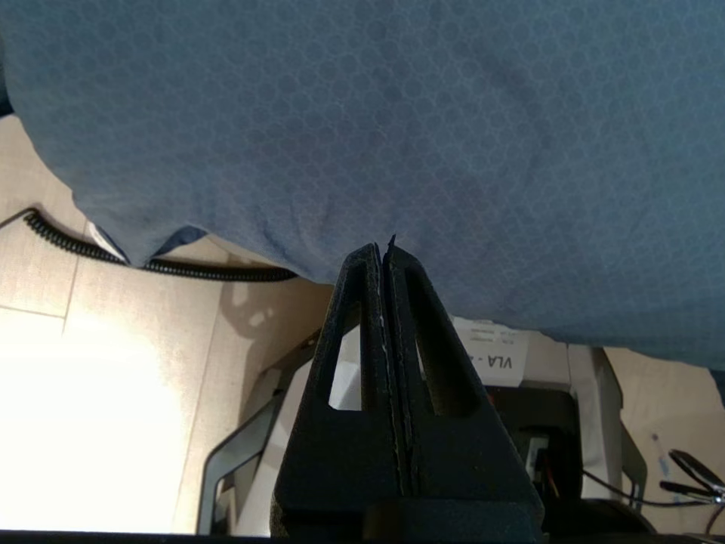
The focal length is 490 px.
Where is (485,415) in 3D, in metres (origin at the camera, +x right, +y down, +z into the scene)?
(0.021, 0.024, 0.084)

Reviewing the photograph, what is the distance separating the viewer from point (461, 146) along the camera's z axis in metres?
0.195

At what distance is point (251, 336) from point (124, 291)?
18.0 cm

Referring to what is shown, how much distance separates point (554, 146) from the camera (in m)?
0.201

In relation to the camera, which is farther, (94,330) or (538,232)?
(94,330)

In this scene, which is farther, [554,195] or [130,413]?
[130,413]

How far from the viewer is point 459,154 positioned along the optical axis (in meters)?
0.197

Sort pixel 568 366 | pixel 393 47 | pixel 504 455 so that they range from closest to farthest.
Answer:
pixel 504 455 → pixel 393 47 → pixel 568 366

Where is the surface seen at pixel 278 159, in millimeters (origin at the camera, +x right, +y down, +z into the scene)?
(-33, -44, 194)

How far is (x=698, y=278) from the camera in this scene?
254 millimetres

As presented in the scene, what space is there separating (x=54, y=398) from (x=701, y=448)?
1172mm

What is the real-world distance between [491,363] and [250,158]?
0.436 meters

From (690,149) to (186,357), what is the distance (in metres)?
0.625

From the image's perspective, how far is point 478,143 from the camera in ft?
0.641

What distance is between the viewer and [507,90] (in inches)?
7.35

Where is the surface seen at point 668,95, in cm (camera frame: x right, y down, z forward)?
(11.8, -6.8, 19.8)

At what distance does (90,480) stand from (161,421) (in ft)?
0.414

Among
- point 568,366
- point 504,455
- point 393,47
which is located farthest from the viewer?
point 568,366

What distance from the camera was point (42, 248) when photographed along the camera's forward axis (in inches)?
23.85

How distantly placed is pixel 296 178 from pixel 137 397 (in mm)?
587

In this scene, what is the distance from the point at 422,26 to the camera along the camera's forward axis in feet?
0.568

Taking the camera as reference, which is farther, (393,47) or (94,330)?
(94,330)

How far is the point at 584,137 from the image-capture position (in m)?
0.201
